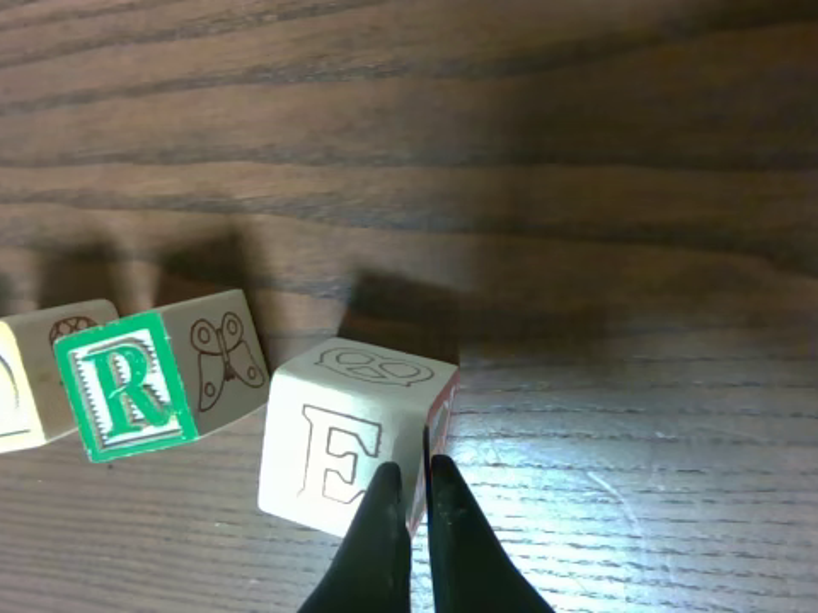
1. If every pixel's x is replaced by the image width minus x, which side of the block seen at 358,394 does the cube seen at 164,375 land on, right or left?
right
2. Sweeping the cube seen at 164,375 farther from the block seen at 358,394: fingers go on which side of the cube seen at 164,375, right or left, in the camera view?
right
